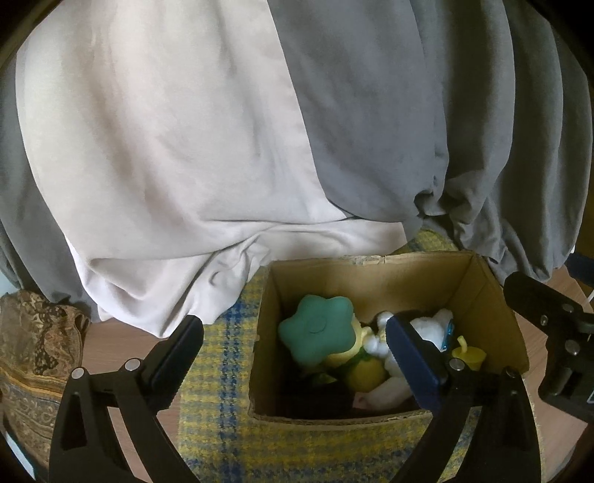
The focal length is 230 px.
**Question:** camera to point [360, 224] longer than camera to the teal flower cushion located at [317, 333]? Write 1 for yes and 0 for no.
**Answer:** 1

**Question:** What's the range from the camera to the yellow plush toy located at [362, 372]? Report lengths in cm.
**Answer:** 21.9 cm.

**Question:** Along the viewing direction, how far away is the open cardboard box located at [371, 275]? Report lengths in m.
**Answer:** 0.226 m.

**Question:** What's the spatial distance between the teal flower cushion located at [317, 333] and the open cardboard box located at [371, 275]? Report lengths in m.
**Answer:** 0.080 m.

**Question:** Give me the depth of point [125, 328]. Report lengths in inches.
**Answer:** 14.2 in.

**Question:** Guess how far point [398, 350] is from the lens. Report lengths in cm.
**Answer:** 9.2 cm.

